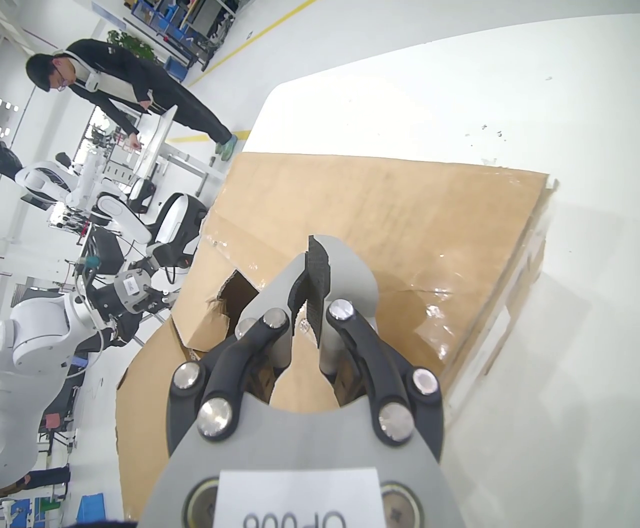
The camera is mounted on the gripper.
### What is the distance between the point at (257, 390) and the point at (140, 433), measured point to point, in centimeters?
roughly 25.4cm

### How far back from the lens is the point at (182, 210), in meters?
roughly 1.957m

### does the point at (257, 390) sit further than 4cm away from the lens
yes

